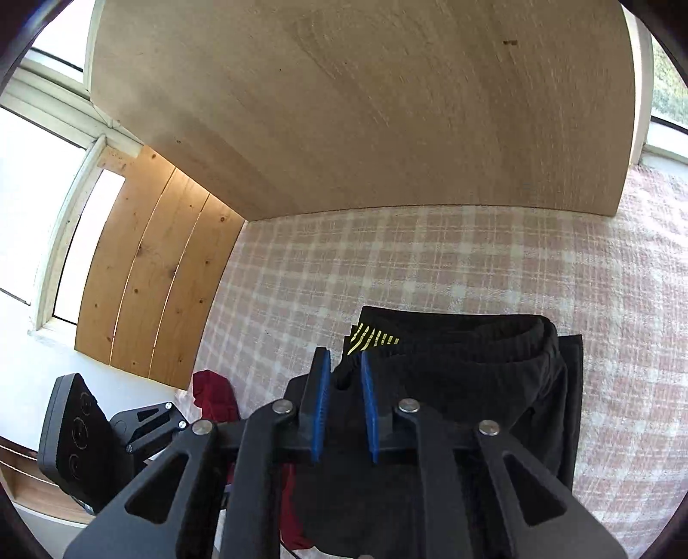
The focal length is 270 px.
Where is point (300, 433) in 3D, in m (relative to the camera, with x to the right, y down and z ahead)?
(-0.013, 0.043, 0.070)

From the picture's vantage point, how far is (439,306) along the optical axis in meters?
0.23

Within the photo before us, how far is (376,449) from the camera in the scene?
6.6 cm

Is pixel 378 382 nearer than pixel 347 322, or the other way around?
pixel 378 382

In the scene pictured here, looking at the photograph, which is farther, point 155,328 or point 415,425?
point 155,328

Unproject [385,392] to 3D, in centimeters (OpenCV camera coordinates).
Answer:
(1.4, 3.6, 8.8)

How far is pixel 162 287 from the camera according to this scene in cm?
44.6

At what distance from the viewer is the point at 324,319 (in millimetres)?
300

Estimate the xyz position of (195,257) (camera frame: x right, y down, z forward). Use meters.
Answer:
(-0.306, -0.063, 0.480)

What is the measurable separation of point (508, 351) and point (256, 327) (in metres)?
0.33

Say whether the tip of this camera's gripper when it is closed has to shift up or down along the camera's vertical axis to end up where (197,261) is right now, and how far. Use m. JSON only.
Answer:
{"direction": "up", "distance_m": 0.092}

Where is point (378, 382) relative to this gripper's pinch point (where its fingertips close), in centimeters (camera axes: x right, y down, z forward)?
(1.1, -0.2, -3.6)

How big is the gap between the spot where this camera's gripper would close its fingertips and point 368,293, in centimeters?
15.3

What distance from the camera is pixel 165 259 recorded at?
17.44 inches

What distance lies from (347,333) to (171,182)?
0.47m

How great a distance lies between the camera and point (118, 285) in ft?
1.24

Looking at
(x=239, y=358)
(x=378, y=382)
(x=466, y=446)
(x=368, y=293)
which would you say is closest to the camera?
(x=466, y=446)

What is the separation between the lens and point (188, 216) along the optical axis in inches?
18.06

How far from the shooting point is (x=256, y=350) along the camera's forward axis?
362mm

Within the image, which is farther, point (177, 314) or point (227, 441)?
point (177, 314)

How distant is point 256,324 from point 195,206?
295 millimetres

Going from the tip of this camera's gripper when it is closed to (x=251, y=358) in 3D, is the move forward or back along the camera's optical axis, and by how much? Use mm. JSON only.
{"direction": "forward", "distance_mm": 233}

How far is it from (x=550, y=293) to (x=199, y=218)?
573 mm

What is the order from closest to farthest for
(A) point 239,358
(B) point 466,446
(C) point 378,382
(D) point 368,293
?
(B) point 466,446 → (C) point 378,382 → (D) point 368,293 → (A) point 239,358

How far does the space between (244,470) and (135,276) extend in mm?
532

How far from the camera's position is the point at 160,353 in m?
0.45

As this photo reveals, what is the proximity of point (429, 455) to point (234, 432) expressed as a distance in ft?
0.19
